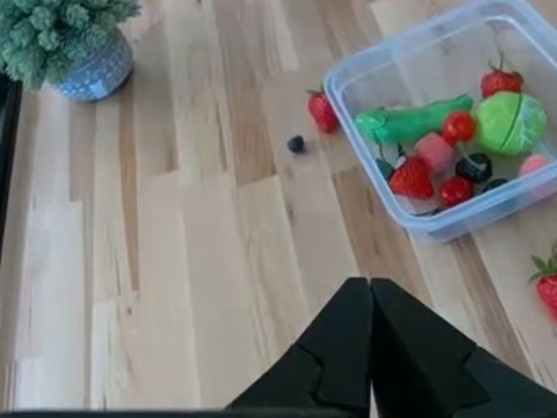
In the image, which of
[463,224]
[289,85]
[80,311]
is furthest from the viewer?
[289,85]

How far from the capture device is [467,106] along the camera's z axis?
0.417 metres

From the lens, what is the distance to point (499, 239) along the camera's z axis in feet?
1.213

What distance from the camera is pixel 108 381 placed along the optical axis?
41.5cm

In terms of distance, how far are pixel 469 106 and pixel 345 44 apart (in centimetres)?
15.9

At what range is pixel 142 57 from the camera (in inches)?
24.02

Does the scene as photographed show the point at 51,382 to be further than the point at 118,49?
No

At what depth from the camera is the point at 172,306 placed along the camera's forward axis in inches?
16.93

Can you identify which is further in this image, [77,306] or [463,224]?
[77,306]

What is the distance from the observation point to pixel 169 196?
19.32 inches

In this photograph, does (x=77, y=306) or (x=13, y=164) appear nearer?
(x=77, y=306)

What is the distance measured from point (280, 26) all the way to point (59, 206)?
0.288 meters

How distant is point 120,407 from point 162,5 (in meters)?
0.468

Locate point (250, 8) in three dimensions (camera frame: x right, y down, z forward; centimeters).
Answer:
(-3.0, -22.4, 59.9)

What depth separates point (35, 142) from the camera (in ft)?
1.941

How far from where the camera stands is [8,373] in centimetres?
44.7

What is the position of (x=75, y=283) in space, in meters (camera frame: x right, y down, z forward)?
(-0.173, 0.064, 0.473)

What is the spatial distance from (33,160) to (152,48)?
0.178 m

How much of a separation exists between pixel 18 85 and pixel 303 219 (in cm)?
40.9

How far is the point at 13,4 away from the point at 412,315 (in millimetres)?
529

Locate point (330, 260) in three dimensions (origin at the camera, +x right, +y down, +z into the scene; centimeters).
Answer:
(4.1, 4.0, 40.6)

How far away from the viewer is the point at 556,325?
0.328 metres

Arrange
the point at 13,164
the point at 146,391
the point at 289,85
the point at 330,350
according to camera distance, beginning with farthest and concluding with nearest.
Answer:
the point at 13,164 > the point at 289,85 > the point at 146,391 > the point at 330,350
